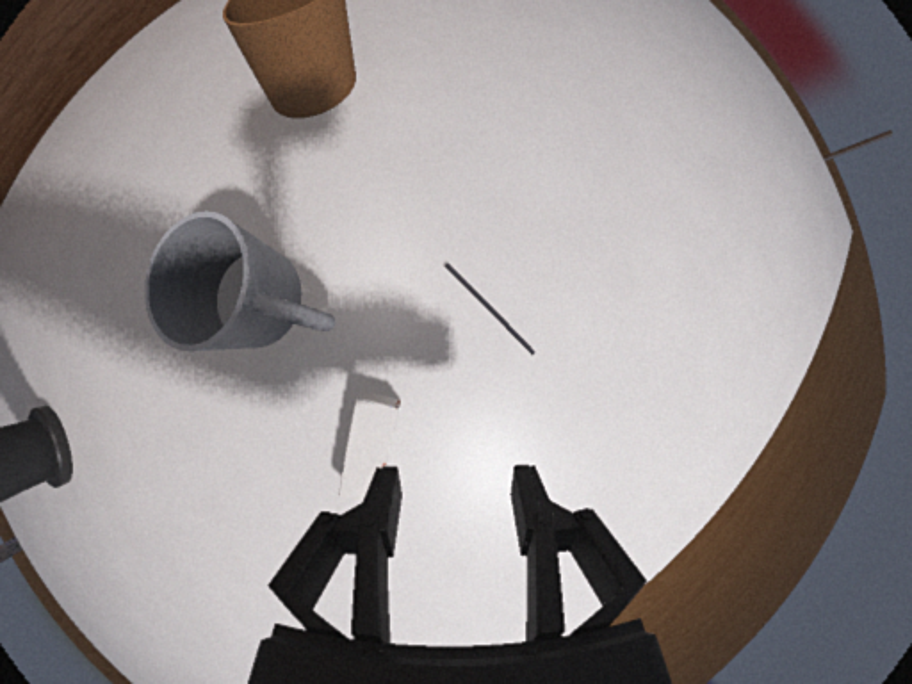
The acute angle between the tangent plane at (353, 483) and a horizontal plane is 0 degrees.
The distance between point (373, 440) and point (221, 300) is 15 cm.
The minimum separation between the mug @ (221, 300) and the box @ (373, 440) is 4 cm.
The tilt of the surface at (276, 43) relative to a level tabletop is 90 degrees.
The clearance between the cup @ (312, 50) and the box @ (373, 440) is 21 cm.
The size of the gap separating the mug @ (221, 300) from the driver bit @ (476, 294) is 8 cm.
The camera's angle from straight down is 7 degrees.
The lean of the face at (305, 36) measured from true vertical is 0 degrees.
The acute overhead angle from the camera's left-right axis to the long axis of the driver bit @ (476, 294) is 44 degrees.
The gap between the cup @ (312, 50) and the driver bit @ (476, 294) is 16 cm.
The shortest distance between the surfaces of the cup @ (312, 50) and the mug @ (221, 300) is 11 cm.
